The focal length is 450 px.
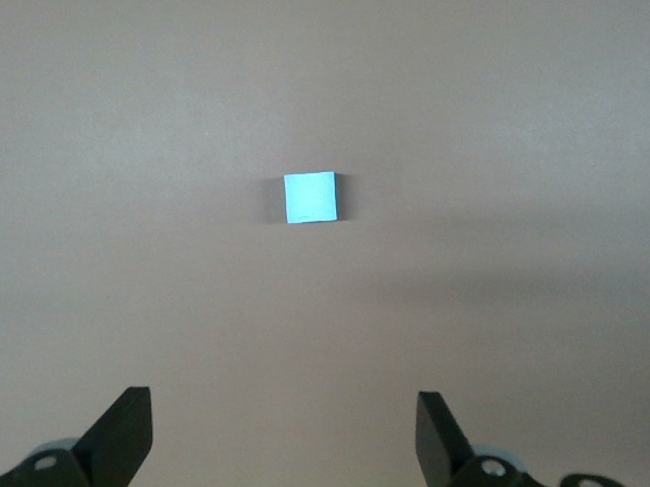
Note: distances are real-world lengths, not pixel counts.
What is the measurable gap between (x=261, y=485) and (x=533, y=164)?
1.972ft

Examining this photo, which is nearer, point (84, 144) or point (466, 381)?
point (84, 144)

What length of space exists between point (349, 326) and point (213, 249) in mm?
217

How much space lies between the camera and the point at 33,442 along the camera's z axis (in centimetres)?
66.2

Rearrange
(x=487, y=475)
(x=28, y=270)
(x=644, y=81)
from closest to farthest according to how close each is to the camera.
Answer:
(x=487, y=475) → (x=644, y=81) → (x=28, y=270)

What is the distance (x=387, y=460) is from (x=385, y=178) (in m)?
0.41

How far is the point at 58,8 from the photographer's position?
0.58m

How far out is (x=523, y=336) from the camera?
633 millimetres

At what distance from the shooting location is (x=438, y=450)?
0.411 ft

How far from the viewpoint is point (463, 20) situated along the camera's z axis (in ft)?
1.89

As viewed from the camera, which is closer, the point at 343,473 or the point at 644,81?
the point at 644,81

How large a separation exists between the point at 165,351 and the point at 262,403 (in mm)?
159

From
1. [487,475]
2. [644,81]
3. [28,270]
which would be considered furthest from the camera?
[28,270]

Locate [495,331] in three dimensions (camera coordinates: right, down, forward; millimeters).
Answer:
(238, 123, 633)

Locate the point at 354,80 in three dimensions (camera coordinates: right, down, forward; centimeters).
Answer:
(3.8, -21.2, 58.8)

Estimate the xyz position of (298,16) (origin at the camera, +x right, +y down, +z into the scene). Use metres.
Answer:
(-0.035, -0.291, 0.577)

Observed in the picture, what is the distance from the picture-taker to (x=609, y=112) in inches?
23.29

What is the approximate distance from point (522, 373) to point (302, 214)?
0.39 meters

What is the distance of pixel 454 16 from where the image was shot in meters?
0.58

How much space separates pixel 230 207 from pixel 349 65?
24.3 cm

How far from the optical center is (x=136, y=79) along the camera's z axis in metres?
0.59

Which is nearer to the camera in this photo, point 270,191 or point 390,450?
point 270,191

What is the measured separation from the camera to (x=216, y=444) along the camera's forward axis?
25.99 inches
